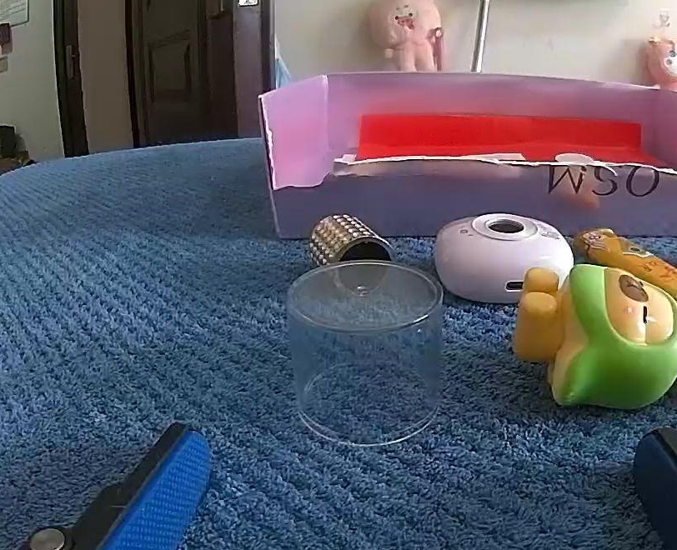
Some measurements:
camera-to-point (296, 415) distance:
12.9 centimeters
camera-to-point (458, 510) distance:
9.6 centimeters
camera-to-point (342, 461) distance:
11.2 centimeters
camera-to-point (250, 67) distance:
70.8 centimeters
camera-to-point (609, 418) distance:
11.4 centimeters
